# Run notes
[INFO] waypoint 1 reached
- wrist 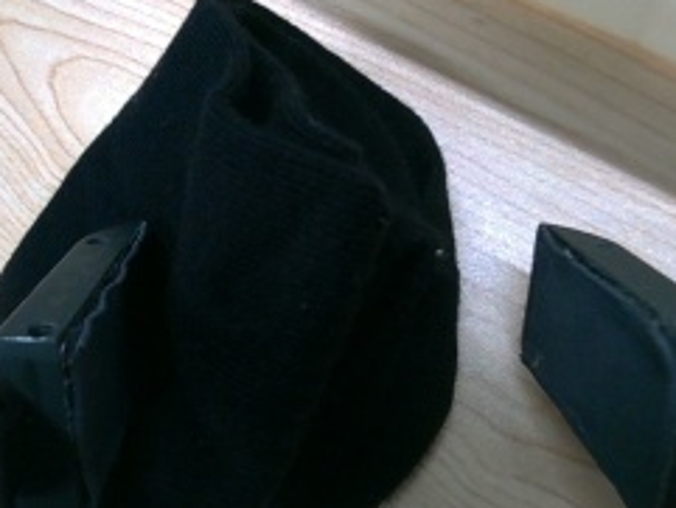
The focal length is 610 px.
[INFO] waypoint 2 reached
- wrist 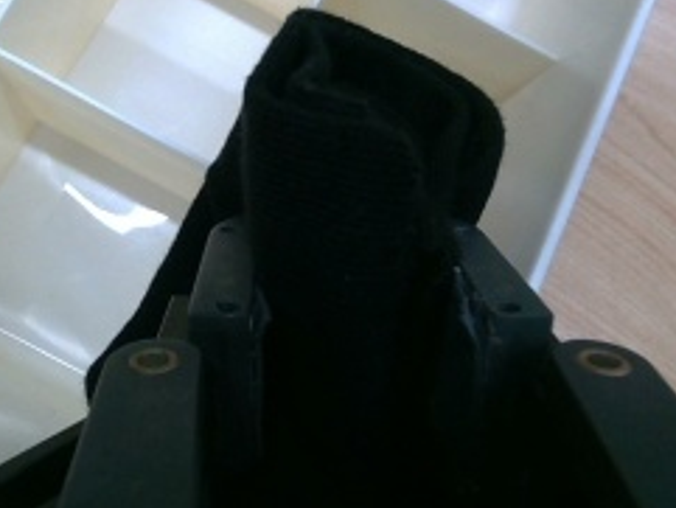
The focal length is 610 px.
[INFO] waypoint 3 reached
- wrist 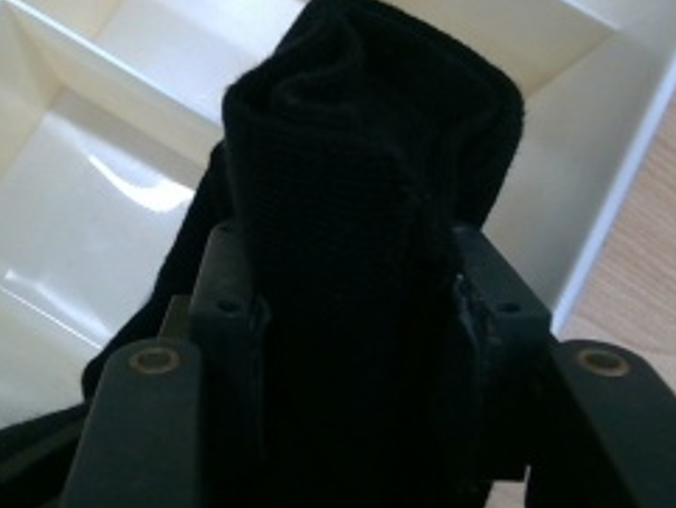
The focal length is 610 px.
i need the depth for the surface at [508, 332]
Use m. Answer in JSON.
{"result_m": 0.08}
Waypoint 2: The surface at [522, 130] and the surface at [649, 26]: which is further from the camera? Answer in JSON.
{"result": "surface at [649, 26]"}
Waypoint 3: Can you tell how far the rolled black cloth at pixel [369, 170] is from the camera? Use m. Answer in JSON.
{"result_m": 0.08}
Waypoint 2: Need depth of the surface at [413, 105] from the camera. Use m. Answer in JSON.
{"result_m": 0.10}
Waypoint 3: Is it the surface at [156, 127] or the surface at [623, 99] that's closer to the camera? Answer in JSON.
{"result": "surface at [623, 99]"}
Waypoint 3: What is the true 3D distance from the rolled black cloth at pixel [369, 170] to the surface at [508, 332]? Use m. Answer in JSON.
{"result_m": 0.03}
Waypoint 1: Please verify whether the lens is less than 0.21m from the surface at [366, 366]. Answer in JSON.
{"result": true}
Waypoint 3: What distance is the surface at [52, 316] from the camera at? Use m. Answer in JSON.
{"result_m": 0.16}
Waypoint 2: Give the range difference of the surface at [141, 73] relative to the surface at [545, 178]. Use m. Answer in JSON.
{"result_m": 0.06}
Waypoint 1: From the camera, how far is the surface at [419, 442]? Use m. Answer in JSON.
{"result_m": 0.10}
